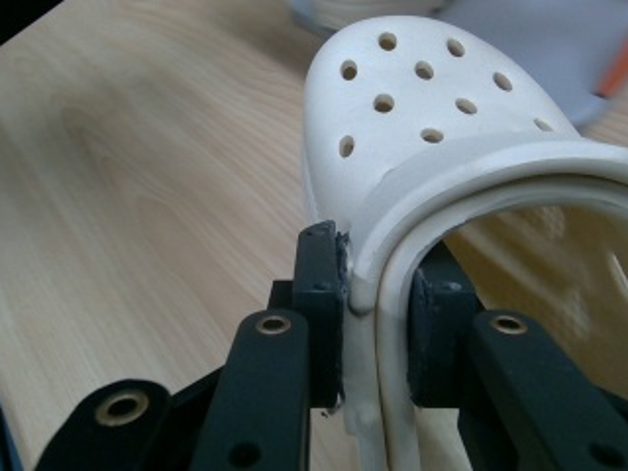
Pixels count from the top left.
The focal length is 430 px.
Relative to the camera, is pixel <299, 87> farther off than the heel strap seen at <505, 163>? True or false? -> true
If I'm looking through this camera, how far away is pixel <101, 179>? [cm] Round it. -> The range from the camera to pixel <101, 179> is 31 cm.
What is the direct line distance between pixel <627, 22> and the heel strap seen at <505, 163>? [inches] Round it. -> distance from pixel <627, 22> to the heel strap seen at <505, 163> is roughly 9 in
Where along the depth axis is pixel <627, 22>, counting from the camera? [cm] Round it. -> The range from the camera to pixel <627, 22> is 23 cm.
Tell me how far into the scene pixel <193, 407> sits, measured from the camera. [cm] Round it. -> The distance between the lens and pixel <193, 407> is 7 cm.
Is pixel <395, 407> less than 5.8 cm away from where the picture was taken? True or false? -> false
